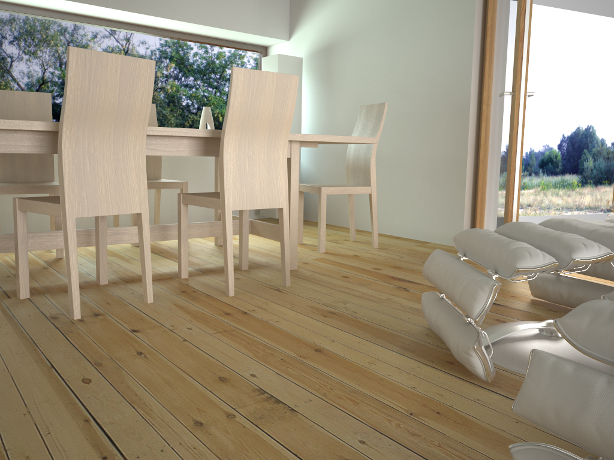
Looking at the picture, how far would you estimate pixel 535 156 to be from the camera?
67.8 feet

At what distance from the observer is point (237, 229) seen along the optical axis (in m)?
3.30

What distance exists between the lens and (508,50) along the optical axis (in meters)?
3.12

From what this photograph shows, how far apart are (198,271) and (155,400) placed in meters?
1.54

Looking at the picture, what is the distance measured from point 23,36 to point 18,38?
0.15ft

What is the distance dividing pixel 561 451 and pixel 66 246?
178 cm

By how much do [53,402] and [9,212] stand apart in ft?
10.1

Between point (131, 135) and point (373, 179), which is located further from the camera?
point (373, 179)

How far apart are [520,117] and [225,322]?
1957 mm

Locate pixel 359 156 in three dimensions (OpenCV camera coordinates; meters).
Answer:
(0.37, -0.41, 3.79)

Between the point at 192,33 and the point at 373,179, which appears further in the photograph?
the point at 192,33

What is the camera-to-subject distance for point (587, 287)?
219 cm

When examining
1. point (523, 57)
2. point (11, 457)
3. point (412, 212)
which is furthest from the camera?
point (412, 212)

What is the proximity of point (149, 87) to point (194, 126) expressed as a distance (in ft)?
10.4

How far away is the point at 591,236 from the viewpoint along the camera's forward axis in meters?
1.69

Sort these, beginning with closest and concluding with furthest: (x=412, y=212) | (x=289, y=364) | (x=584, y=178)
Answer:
(x=289, y=364) < (x=412, y=212) < (x=584, y=178)

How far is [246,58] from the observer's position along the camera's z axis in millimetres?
5569

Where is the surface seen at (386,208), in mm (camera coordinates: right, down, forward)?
(661, -44, 4420)

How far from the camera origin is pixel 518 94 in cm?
287

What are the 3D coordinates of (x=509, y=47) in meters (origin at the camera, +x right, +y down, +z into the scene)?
(1.18, -0.97, 3.08)

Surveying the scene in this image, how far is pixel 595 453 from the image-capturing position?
0.84 m

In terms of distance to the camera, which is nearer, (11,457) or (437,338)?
(11,457)

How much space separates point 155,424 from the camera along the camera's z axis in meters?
1.27
